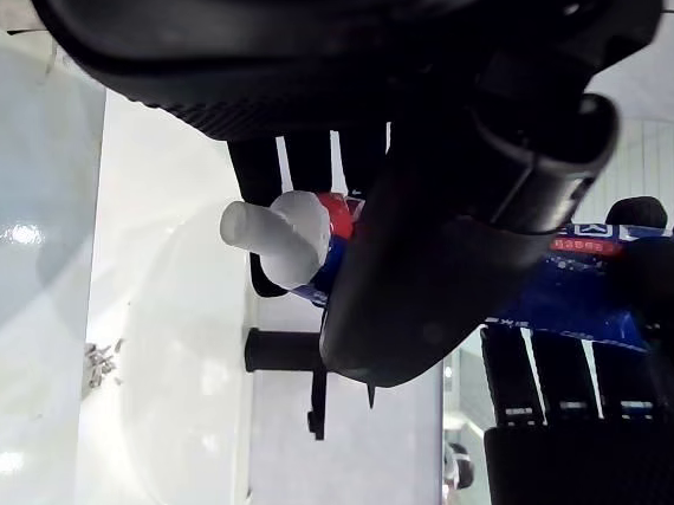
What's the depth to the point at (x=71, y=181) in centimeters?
~16.5 centimetres
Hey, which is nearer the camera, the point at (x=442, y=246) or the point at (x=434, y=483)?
the point at (x=442, y=246)
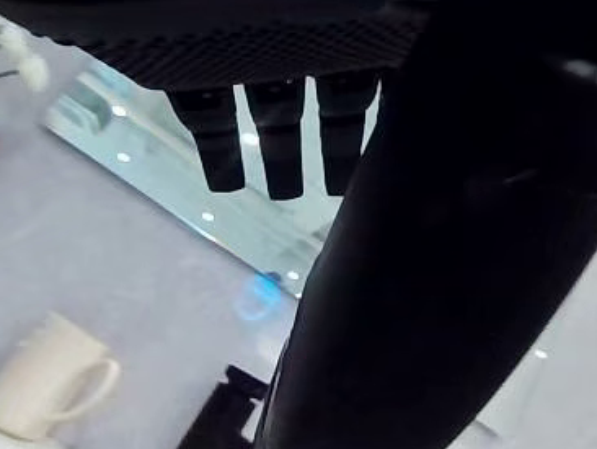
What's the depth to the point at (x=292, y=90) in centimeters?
~12.2 centimetres
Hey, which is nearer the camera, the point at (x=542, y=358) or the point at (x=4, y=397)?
the point at (x=4, y=397)
